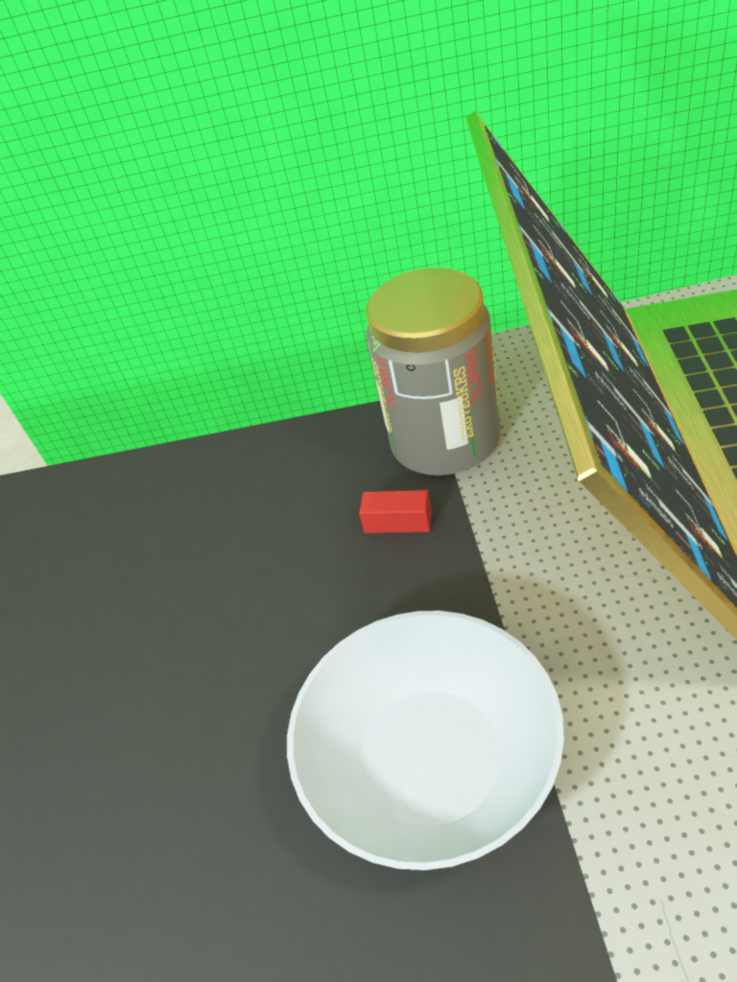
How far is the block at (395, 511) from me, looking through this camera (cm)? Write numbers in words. fifty-five centimetres
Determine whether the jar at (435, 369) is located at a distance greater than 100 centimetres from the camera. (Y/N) N
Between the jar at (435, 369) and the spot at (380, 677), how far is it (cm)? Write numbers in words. nineteen centimetres
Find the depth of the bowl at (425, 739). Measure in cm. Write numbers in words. forty-five centimetres
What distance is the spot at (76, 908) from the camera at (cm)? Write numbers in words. forty-three centimetres
